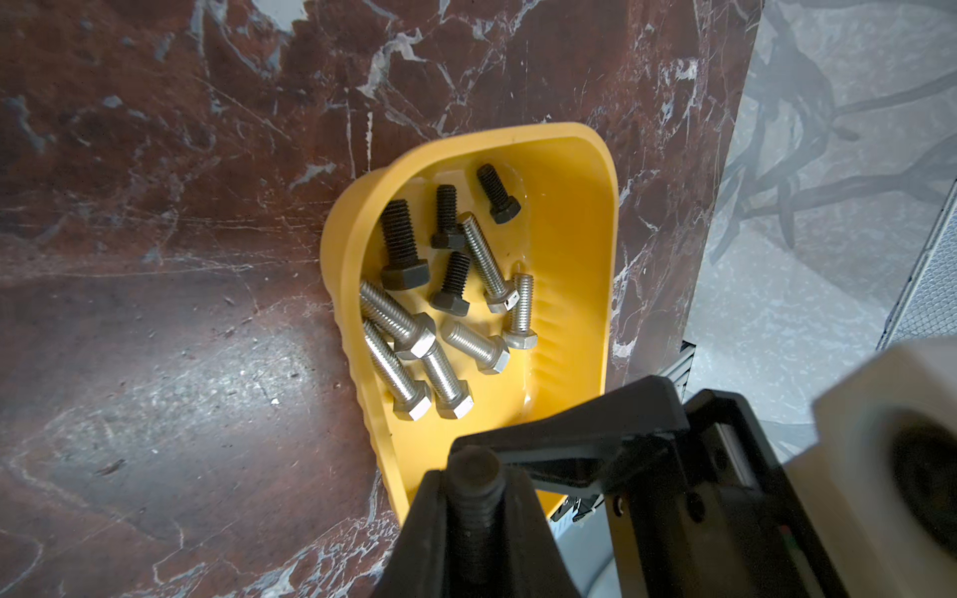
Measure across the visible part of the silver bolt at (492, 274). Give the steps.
True span ≈ 6.9 cm
Edges: (466, 212), (507, 311)
Span in the image = √((507 - 466)² + (311 - 212)²) = 107 px
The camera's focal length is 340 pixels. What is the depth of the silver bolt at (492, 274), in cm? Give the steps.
Distance = focal length × true span / span in the image = 340 × 6.9 / 107 = 21.9 cm
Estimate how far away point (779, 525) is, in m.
0.091
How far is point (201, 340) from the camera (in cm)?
13.8
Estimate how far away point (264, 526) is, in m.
0.177
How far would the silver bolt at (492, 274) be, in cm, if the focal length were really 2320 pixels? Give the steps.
Distance = focal length × true span / span in the image = 2320 × 6.9 / 107 = 149.6 cm
